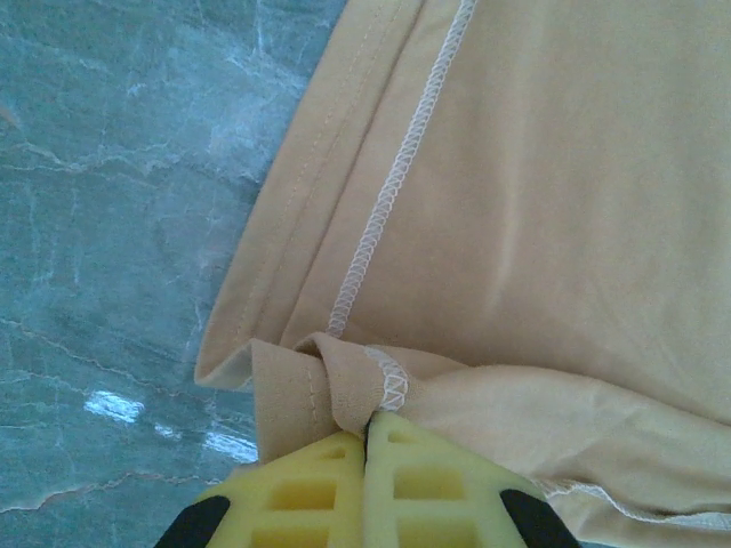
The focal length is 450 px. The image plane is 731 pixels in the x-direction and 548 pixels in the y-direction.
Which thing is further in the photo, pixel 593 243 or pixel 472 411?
pixel 593 243

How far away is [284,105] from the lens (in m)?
0.15

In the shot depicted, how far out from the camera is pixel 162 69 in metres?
0.14

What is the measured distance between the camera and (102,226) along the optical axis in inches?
5.80

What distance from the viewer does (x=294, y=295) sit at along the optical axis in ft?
0.50

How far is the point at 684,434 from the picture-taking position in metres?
0.19

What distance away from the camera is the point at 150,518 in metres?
0.17

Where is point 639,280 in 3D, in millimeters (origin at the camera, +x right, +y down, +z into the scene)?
(111, 2, 178)

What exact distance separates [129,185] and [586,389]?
0.589 ft

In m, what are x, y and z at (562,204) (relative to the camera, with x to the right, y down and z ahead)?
(0.076, -0.026, 0.169)

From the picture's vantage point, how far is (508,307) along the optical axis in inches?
6.67

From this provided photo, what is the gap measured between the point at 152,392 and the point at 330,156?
0.341ft

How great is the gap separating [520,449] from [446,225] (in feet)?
0.29

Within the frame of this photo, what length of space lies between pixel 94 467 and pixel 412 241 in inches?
5.53

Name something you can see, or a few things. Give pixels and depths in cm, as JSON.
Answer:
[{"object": "inside-out t-shirt", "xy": [548, 206], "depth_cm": 16.7}]

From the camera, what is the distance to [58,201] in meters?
0.14

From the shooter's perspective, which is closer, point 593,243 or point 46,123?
point 46,123
